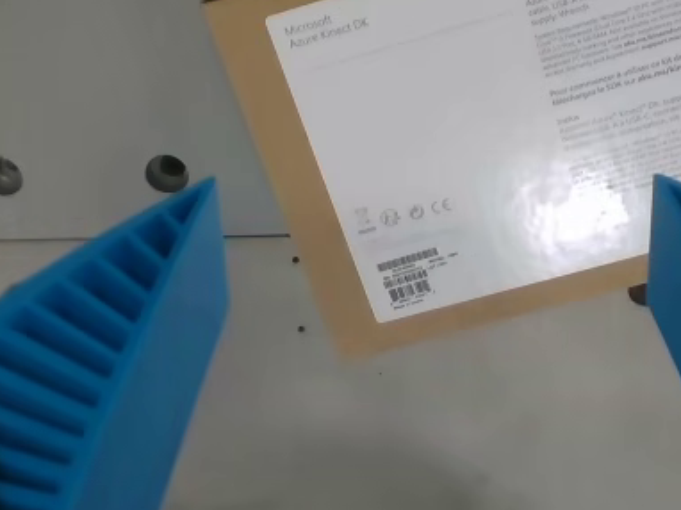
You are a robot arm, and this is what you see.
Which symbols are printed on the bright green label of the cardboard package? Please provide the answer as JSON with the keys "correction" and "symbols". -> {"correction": "The label is white, not bright green.", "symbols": "A row of small symbols that includes a CE mark"}
Find the distance between the grey metal table at (52,61) and the camera. (in centimetres) -> 44.7
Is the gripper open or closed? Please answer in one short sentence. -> The gripper is open.
How far does the camera sit from point (116,4)? (in centimetres) -> 43.3
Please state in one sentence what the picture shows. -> The picture shows two blue gripper fingers above a grey surface, on which lies a brown cardboard box with a white label reading "Microsoft Azure Kinect DK".
Distance of the small barcode sticker at (409,268) from the lens? (in centimetres) -> 40.9
